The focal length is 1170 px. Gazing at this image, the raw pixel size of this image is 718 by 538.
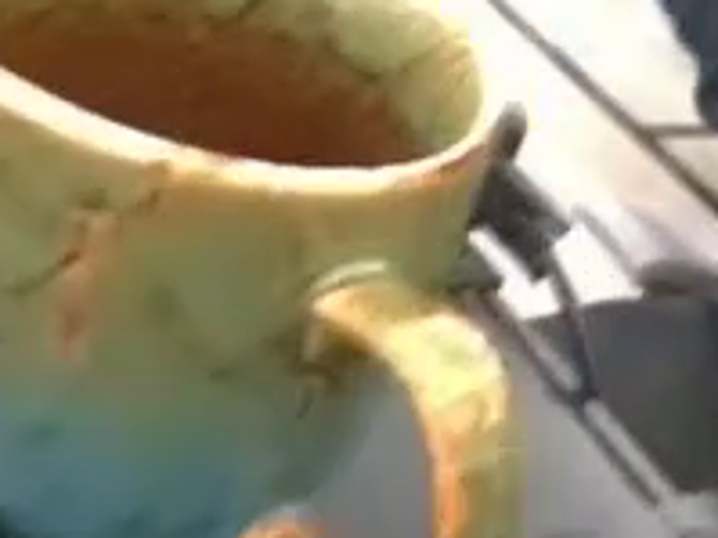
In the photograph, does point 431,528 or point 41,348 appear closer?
point 41,348

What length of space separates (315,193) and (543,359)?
0.619 feet

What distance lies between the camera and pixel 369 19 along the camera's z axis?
0.775ft

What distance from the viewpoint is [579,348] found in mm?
355

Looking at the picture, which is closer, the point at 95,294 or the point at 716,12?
the point at 95,294

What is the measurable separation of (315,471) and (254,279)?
5.1 centimetres

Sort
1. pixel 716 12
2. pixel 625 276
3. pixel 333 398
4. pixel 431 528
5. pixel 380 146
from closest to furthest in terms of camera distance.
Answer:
1. pixel 333 398
2. pixel 380 146
3. pixel 431 528
4. pixel 716 12
5. pixel 625 276

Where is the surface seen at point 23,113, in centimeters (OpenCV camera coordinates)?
(-4.3, -2.0, 16.5)

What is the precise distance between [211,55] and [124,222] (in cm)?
8.9

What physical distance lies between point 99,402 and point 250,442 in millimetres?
24

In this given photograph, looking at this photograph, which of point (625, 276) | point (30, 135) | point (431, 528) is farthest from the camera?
point (625, 276)

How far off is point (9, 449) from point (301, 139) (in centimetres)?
8.7

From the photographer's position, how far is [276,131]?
0.252m

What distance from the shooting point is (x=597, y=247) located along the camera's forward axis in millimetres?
929

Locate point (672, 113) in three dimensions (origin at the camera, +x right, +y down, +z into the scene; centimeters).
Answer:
(68.1, -33.6, 250.4)

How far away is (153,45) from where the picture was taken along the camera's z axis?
0.810 ft

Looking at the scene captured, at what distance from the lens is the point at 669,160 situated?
90.31 inches

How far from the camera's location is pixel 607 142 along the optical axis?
7.502 ft

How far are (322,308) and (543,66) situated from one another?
239.6cm

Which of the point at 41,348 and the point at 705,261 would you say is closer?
the point at 41,348

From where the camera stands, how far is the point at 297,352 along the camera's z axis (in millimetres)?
184

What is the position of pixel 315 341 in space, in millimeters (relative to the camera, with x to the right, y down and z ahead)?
(-6, 11, 183)

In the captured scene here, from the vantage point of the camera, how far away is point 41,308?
7.09 inches
